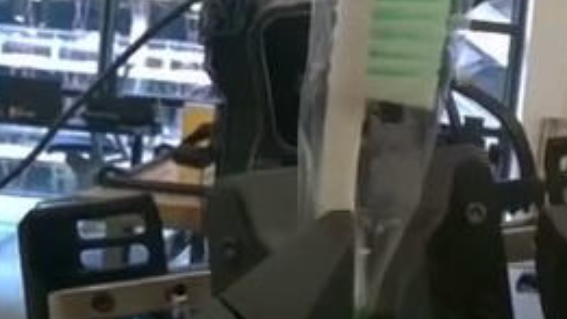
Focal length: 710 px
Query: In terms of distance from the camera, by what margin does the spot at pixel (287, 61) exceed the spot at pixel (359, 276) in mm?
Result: Depth-wise, the spot at pixel (287, 61) exceeds the spot at pixel (359, 276) by 109 millimetres.
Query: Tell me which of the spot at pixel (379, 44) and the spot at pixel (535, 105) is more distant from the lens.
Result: Between the spot at pixel (379, 44) and the spot at pixel (535, 105), the greater distance from the camera belongs to the spot at pixel (535, 105).
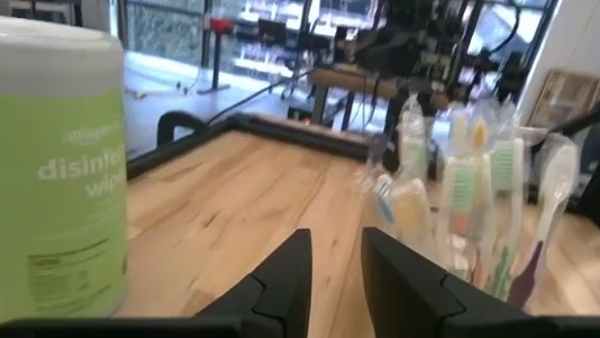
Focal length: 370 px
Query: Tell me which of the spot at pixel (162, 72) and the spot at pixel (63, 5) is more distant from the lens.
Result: Between the spot at pixel (162, 72) and the spot at pixel (63, 5), the greater distance from the camera belongs to the spot at pixel (162, 72).
